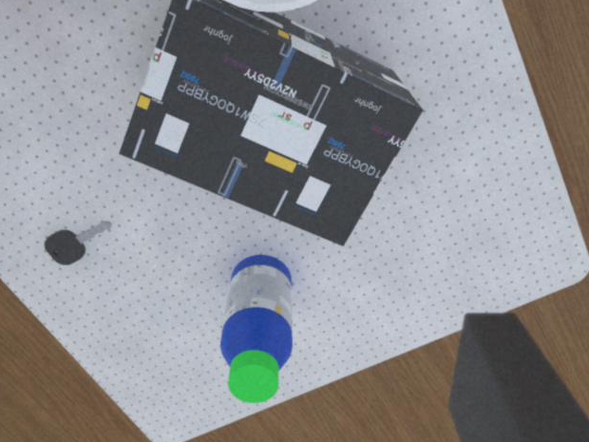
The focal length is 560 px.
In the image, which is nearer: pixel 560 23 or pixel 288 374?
pixel 560 23

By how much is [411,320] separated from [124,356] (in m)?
0.237

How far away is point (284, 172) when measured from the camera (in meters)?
0.291

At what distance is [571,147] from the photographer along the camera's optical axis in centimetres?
38.4

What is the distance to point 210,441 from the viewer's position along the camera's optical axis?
0.511 metres

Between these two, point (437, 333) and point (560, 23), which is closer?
point (560, 23)

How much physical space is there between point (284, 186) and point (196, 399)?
26.9 centimetres

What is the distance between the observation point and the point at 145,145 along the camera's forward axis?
0.283m

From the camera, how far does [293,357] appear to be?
0.464 meters

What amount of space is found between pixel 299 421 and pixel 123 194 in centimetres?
25.7

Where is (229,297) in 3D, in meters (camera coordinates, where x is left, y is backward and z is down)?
(0.045, -0.390, 0.053)

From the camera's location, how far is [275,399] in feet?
1.592

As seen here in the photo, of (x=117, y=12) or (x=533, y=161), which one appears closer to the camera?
(x=117, y=12)

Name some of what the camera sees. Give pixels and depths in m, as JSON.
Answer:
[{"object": "bottle", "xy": [257, 327], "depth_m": 0.346}, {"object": "box", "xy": [269, 115], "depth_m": 0.277}, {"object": "key", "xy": [71, 243], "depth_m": 0.409}]

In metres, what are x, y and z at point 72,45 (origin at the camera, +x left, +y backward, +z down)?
(0.138, -0.348, -0.109)

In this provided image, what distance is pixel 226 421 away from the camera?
1.630ft

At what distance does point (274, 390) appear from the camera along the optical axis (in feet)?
1.090

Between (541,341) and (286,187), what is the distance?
0.291 m
